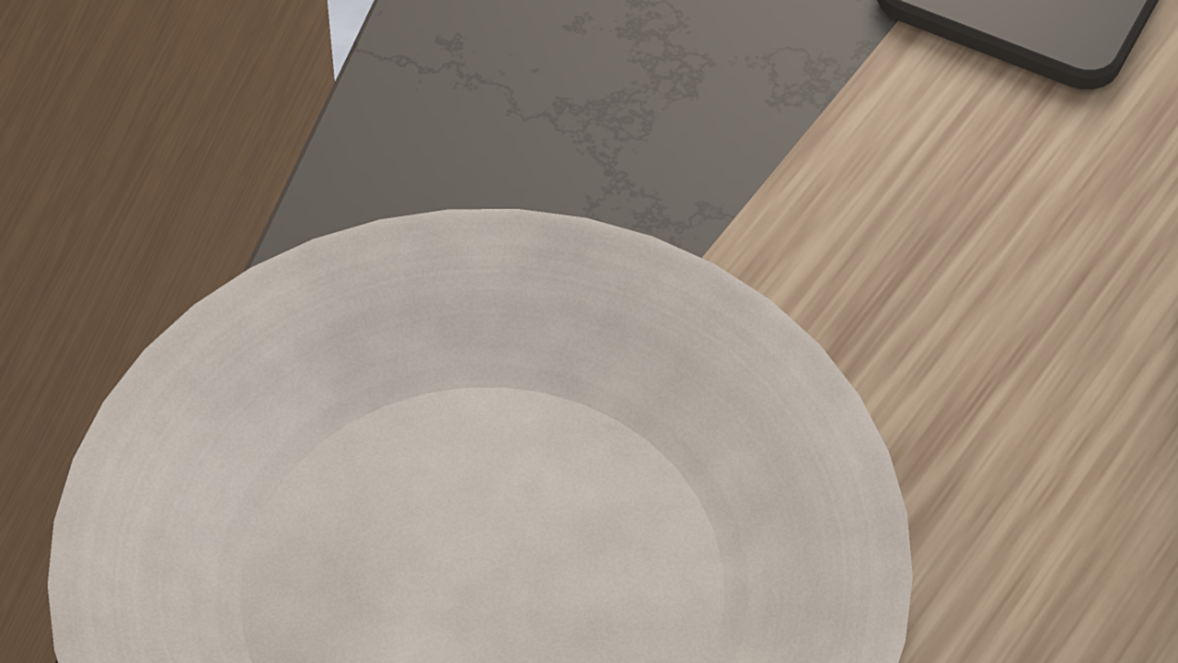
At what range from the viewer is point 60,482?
1.42m

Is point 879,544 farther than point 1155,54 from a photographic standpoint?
No

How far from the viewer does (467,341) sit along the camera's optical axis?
85.0cm

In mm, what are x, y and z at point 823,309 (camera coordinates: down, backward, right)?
(-6, -868, 66)

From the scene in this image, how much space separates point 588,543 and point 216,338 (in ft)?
0.38

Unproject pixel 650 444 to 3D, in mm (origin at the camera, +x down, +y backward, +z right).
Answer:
(30, -837, 17)

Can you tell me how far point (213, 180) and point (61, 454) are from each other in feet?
0.60

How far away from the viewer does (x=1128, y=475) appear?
83.7 cm

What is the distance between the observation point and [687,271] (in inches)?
33.40

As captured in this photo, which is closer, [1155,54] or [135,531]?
[135,531]

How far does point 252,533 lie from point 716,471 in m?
0.12

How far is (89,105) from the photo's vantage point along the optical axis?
4.369 ft

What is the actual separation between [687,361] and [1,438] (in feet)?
1.85

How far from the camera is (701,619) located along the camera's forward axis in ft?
2.64

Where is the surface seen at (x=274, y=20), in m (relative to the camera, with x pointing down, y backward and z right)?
(-0.156, -1.558, -0.158)

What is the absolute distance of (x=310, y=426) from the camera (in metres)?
0.84

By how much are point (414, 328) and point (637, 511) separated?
0.08 m

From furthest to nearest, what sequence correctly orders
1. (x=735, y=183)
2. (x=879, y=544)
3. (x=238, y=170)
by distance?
(x=238, y=170) > (x=735, y=183) > (x=879, y=544)

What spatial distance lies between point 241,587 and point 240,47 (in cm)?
74.0

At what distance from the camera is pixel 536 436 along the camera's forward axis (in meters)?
0.84

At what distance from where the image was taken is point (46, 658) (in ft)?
4.81

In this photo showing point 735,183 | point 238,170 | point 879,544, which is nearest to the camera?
point 879,544
